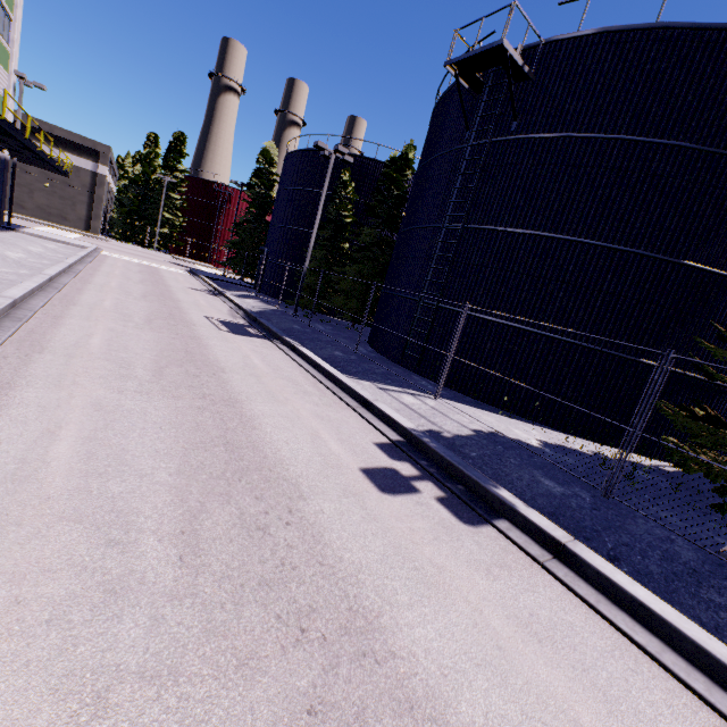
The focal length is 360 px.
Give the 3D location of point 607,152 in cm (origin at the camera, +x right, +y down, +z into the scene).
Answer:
(750, -649, 1120)

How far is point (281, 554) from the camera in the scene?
3.67 metres

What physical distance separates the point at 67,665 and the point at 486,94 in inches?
685

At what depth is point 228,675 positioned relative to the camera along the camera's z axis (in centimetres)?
249

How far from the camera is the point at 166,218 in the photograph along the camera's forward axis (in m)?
52.5

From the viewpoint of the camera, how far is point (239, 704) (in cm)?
235

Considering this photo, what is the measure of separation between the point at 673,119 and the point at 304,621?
49.9ft

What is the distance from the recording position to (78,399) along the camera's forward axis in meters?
5.56

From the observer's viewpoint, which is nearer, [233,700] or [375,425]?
[233,700]

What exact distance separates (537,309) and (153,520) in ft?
40.1

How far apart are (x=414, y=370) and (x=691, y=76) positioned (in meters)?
12.1

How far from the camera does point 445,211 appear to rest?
14.2m

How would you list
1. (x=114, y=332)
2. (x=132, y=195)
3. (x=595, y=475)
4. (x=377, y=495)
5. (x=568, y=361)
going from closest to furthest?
(x=377, y=495) → (x=595, y=475) → (x=114, y=332) → (x=568, y=361) → (x=132, y=195)

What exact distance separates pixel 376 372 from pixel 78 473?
10.1 metres

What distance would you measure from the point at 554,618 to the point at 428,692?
1.93 metres

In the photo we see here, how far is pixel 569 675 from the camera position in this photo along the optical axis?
3.25m

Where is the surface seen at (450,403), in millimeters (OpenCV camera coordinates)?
(2777, 1289, 11617)

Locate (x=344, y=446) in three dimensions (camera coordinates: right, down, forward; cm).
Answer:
(-34, 151, 657)

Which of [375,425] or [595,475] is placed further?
[595,475]

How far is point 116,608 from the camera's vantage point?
272 centimetres

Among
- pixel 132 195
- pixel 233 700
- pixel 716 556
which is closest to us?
pixel 233 700

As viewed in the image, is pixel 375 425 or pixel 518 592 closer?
pixel 518 592

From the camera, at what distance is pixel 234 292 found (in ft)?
96.2
